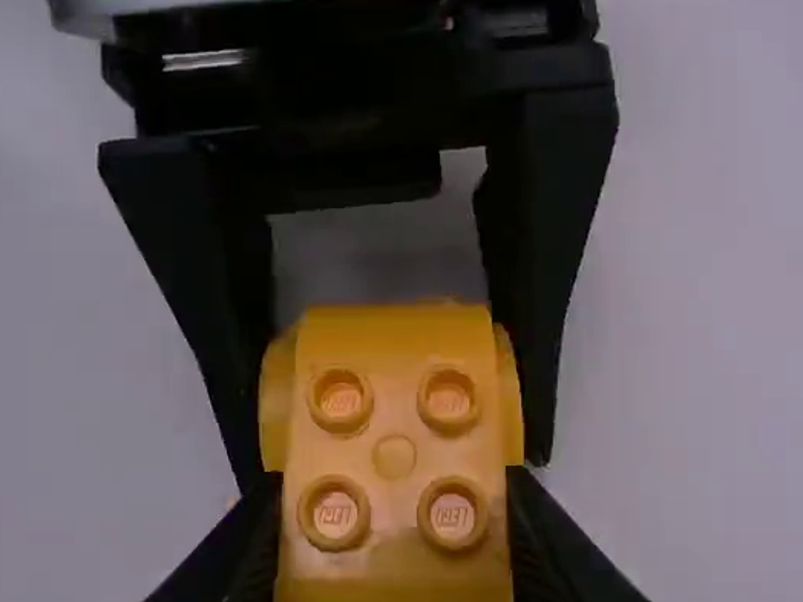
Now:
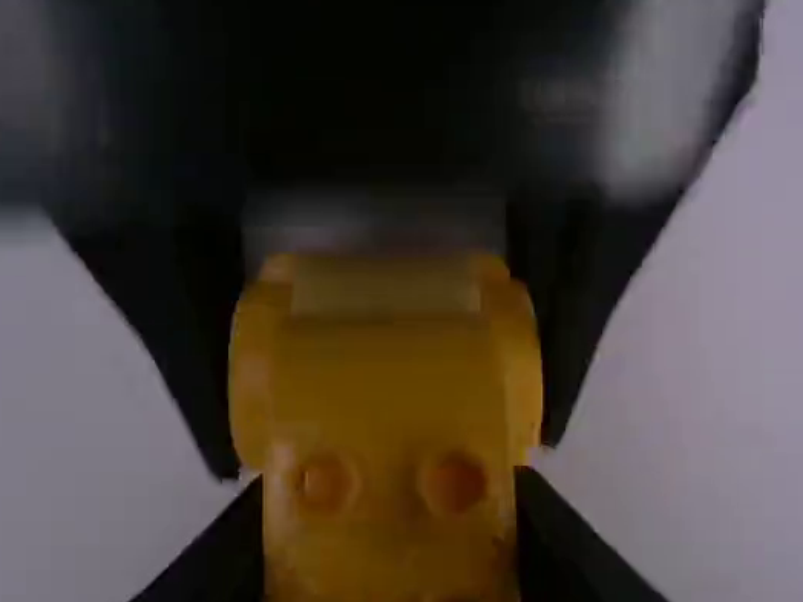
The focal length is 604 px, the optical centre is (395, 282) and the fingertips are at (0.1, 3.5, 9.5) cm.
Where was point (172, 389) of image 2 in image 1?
[211, 400]
